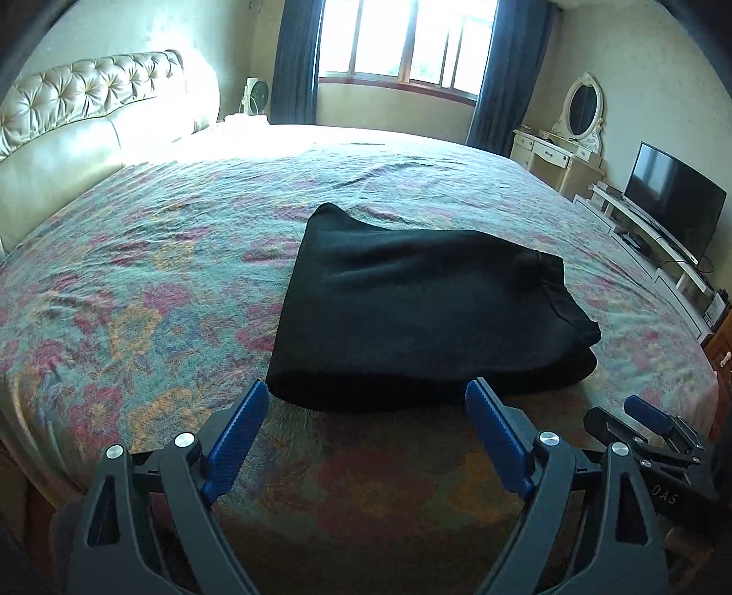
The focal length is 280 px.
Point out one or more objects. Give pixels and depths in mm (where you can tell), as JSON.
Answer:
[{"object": "tufted cream headboard", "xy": [92, 105]}, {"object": "floral bedspread", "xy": [160, 274], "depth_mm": 274}, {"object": "TV", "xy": [673, 206]}]

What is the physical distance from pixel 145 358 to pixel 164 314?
0.055 m

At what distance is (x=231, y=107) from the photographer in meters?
1.737

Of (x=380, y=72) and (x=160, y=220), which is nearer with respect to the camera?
(x=160, y=220)

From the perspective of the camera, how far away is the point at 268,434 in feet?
0.540

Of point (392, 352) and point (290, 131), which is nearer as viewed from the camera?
point (392, 352)

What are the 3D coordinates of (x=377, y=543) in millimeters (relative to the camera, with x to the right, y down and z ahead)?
(7, 140, 121)

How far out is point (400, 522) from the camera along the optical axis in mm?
133

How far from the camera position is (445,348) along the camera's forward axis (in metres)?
0.173

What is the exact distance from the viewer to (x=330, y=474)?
5.97 inches

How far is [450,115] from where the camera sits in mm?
2489

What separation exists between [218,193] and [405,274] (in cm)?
44.8

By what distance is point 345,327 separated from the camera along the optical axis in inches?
6.99

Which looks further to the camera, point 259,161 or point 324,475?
point 259,161

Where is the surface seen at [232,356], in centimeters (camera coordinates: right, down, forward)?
(-10.8, 4.2, 20.7)

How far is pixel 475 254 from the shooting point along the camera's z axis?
0.836 feet

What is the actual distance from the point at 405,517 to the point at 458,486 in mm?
43
